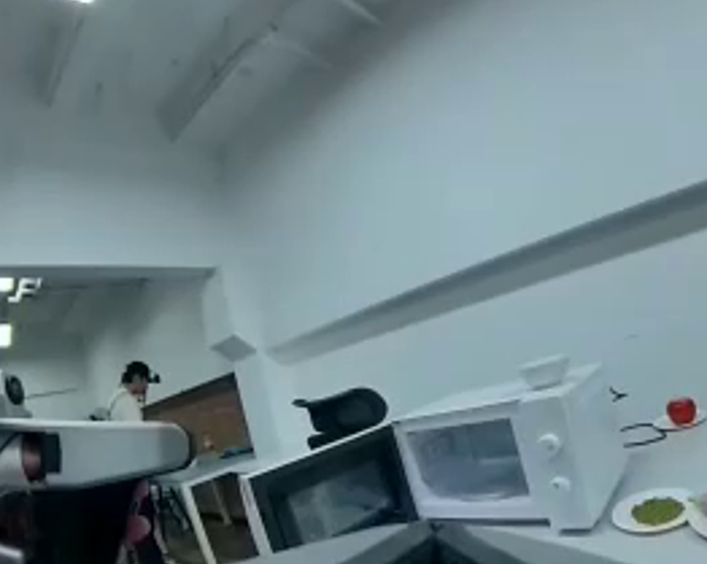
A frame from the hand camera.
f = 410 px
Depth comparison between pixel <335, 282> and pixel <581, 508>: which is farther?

pixel <335, 282>

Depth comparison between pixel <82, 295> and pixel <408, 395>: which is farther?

pixel <82, 295>

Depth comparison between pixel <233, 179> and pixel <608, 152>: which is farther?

pixel <233, 179>

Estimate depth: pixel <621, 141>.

around 1.35 m

